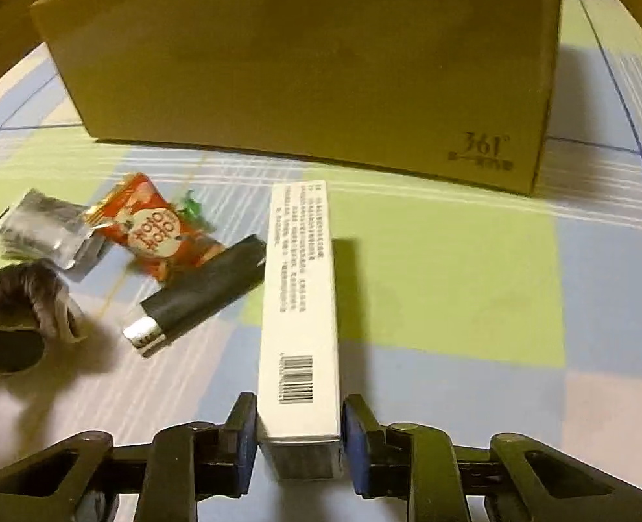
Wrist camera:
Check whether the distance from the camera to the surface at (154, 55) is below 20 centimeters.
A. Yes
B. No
B
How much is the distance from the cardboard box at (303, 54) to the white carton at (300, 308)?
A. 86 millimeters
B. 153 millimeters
B
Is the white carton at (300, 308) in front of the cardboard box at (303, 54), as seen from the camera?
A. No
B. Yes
B
